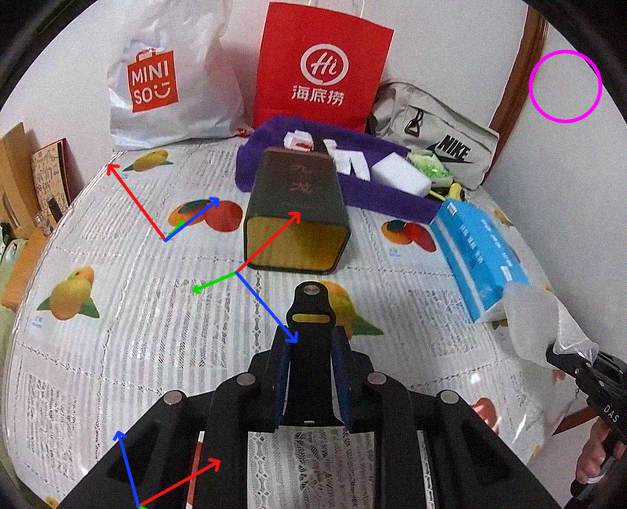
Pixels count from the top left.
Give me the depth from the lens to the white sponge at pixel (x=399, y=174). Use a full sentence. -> Looking through the camera, the white sponge at pixel (x=399, y=174) is about 309 mm away.
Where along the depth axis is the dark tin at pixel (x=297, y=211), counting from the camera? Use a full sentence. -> The range from the camera to the dark tin at pixel (x=297, y=211) is 171 mm.
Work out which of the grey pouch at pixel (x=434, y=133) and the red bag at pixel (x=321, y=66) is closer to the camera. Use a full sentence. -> When the grey pouch at pixel (x=434, y=133) and the red bag at pixel (x=321, y=66) are compared by distance to the camera, the closer is the red bag.
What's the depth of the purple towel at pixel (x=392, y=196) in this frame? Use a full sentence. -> The purple towel at pixel (x=392, y=196) sits 283 mm from the camera.
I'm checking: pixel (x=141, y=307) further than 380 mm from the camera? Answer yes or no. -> no
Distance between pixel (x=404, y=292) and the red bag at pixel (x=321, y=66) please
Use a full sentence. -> The actual distance between pixel (x=404, y=292) and the red bag at pixel (x=321, y=66) is close to 394 mm.
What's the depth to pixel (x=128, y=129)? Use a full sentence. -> Pixel (x=128, y=129) appears at a camera distance of 266 mm.
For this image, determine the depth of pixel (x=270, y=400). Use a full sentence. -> The distance between the lens and pixel (x=270, y=400) is 72 mm.
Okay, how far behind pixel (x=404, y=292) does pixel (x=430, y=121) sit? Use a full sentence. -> Relative to pixel (x=404, y=292), pixel (x=430, y=121) is further back by 152 mm.
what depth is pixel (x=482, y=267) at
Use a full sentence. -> The camera depth at pixel (x=482, y=267) is 210 mm.
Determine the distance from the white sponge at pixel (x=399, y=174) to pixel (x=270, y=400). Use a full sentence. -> A straight line from the white sponge at pixel (x=399, y=174) to pixel (x=270, y=400) would be 332 mm long.
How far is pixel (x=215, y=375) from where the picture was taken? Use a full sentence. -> Pixel (x=215, y=375) appears at a camera distance of 146 mm.
